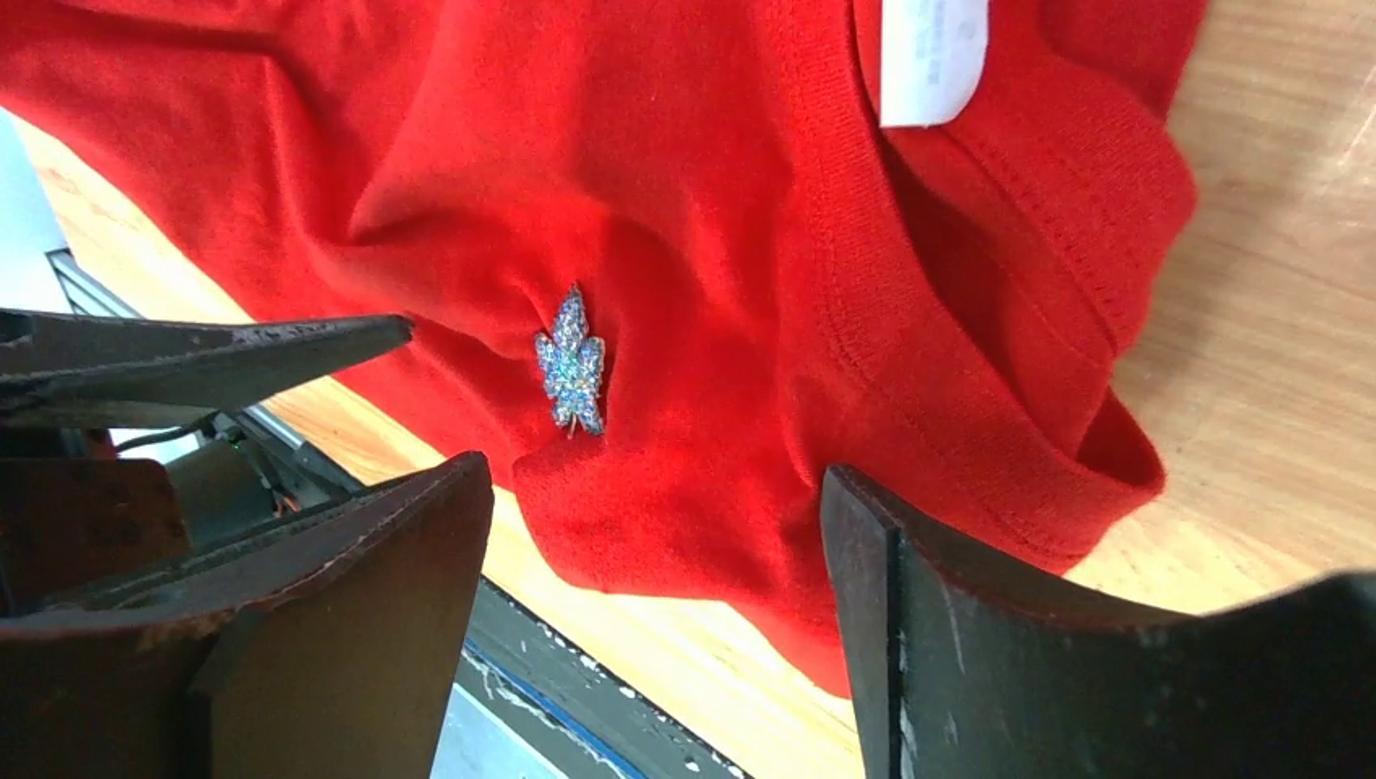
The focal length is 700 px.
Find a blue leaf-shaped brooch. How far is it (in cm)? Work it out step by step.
Location: (570, 352)
Edges: (570, 292), (570, 434)
Apparent span = 434 - 292 = 142 px
Actual span: about 3.8 cm
Distance from the camera = focal length * actual span / apparent span = 700 * 3.8 / 142 = 18.7 cm
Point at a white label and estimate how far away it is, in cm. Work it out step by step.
Location: (933, 39)
Edges: (881, 63), (982, 63)
Apparent span = 982 - 881 = 101 px
Actual span: about 1.5 cm
Distance from the camera = focal length * actual span / apparent span = 700 * 1.5 / 101 = 10.4 cm
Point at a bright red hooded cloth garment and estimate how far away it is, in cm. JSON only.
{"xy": [867, 288], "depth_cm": 12.8}
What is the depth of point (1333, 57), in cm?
10.2
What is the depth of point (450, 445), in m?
0.252
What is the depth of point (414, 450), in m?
0.333
